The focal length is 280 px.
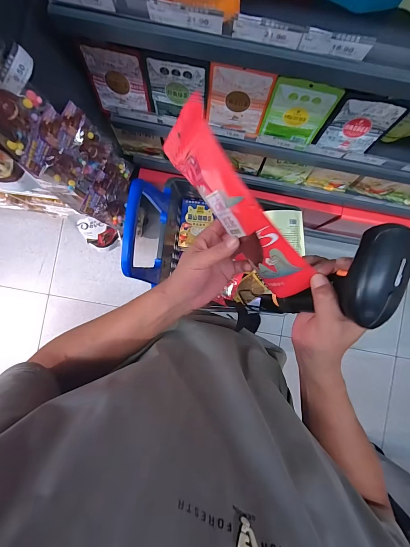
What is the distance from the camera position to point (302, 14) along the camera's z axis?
50.4 centimetres

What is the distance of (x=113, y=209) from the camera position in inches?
33.45

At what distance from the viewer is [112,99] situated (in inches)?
26.64

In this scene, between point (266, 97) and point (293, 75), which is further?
point (266, 97)

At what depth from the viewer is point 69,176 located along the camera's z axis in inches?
24.62

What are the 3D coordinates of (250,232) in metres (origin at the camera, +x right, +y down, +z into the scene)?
(0.049, -0.044, 0.306)

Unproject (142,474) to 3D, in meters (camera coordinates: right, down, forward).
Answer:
(-0.045, 0.146, 0.206)

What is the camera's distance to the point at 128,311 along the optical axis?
0.39 m

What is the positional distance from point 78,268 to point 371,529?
144.6 centimetres

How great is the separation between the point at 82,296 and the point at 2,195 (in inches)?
22.05

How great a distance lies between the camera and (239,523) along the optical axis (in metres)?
0.20

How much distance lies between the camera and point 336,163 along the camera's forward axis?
786mm

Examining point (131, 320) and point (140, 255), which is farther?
point (140, 255)

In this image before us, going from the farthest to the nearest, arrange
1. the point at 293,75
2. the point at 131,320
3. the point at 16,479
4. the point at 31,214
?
the point at 31,214
the point at 293,75
the point at 131,320
the point at 16,479

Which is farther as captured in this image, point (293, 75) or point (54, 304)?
point (54, 304)

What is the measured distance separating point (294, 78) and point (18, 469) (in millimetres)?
682

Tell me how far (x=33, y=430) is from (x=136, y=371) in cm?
10.6

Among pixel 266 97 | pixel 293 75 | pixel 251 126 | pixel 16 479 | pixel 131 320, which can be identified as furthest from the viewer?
pixel 251 126

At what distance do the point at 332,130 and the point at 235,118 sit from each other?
0.22 m

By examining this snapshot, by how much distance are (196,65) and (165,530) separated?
2.244 ft

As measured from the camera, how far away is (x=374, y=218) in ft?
3.94

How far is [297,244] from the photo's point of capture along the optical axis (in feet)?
3.08

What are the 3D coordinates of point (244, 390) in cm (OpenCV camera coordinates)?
(4.6, 13.5, 32.8)
